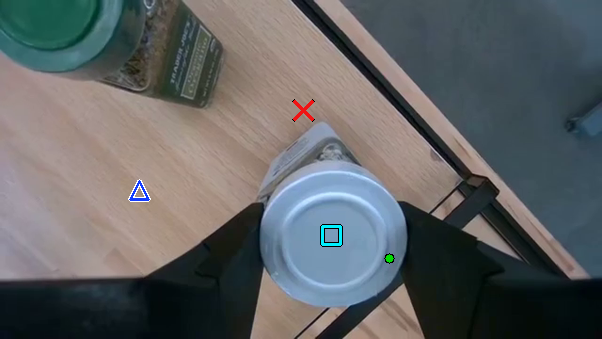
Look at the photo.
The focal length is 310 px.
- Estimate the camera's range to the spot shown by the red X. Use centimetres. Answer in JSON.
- {"estimate_cm": 19}
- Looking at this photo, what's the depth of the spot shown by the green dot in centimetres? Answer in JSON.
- {"estimate_cm": 9}
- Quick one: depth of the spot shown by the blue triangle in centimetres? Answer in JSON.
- {"estimate_cm": 20}
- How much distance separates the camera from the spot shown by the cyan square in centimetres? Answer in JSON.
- {"estimate_cm": 9}
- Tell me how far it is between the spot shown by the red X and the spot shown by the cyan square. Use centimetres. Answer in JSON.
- {"estimate_cm": 12}
